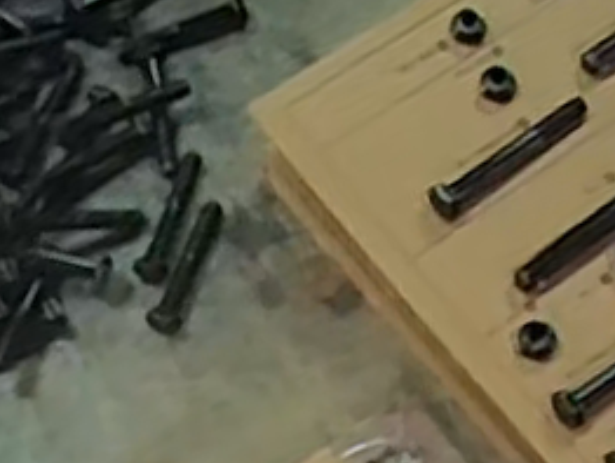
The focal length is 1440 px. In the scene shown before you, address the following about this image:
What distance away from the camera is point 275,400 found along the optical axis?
0.681 meters

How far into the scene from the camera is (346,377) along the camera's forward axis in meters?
0.691

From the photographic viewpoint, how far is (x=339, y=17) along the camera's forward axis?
80.0cm

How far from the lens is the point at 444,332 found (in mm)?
659

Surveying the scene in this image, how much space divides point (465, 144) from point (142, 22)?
204mm

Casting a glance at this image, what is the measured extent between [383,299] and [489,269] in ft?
0.181

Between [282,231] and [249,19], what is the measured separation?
13.4cm

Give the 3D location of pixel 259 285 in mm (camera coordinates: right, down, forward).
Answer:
(-24, 27, 716)

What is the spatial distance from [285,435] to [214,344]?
0.200ft

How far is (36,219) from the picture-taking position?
0.720 metres

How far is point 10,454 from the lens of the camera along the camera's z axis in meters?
0.669

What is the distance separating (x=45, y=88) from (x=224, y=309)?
153mm

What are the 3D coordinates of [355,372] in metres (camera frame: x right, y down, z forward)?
(0.023, 0.068, 0.693)

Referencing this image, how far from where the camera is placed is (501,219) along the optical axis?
677mm

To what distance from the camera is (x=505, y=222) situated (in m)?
0.677

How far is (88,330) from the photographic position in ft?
2.304

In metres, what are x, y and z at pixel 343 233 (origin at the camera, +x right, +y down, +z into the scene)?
(0.017, 0.001, 0.682)

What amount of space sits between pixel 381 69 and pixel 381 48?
0.047 feet
